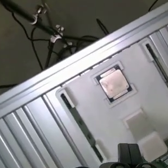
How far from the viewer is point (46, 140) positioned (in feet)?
1.33

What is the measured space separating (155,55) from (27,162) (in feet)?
0.97

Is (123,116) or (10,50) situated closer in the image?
(123,116)

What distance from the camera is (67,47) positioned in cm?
111.0

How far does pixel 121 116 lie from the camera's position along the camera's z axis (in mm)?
383

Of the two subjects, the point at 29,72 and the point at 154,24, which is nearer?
the point at 154,24

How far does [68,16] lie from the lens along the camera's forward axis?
4.049ft

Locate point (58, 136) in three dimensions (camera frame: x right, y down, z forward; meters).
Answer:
(-0.045, 0.094, 0.403)

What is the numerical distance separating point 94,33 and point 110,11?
157 millimetres

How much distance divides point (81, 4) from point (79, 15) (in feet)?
0.22

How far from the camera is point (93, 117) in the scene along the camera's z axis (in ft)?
1.27

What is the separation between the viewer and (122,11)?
1197 mm

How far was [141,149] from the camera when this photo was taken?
0.24m

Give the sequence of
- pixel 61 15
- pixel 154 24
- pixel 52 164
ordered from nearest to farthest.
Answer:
pixel 154 24
pixel 52 164
pixel 61 15

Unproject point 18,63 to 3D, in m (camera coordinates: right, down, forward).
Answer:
(-0.369, -0.121, 1.271)

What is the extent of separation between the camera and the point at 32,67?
126.2 centimetres

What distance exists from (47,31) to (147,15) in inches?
16.93

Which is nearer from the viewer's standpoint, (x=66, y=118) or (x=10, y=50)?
(x=66, y=118)

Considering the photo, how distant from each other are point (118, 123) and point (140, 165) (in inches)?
10.77

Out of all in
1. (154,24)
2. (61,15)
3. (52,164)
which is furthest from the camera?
(61,15)

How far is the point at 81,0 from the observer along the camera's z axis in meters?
1.23

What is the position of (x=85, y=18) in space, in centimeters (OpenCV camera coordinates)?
(1.2, -37.8, 122.2)

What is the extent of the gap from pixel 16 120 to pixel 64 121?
84 mm
